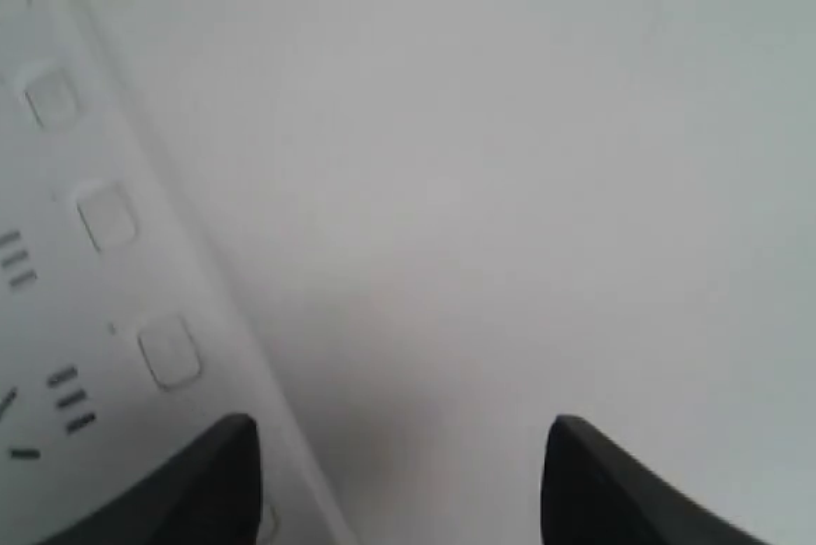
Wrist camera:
Q: If you stood behind the lens, would the power strip be on your right compared to the switch? Return JSON.
A: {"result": "no"}
Q: Suppose a tracker confused the two and placed the power strip at the switch's location. In the image, is its error toward the right or left? Return JSON.
A: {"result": "right"}
